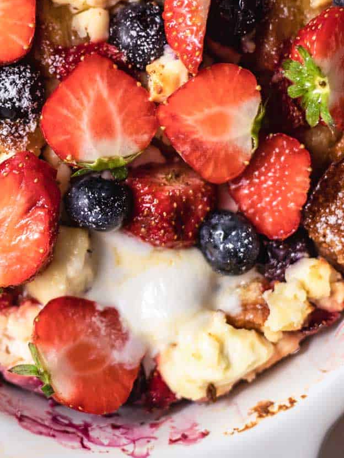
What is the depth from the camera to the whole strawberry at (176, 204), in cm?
57.3
